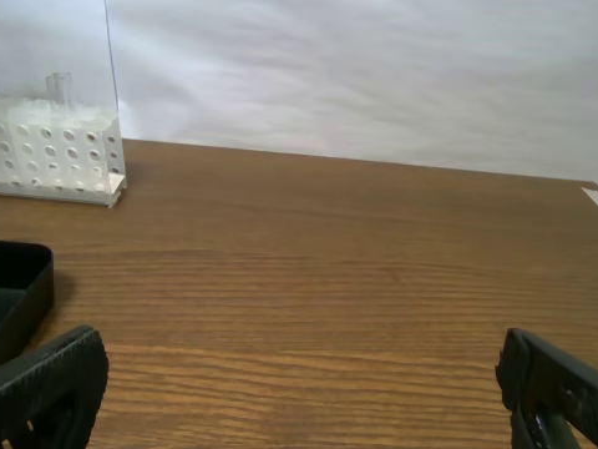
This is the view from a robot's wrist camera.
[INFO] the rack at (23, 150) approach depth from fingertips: 30 centimetres.
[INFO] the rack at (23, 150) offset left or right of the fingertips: Left: 31 centimetres.
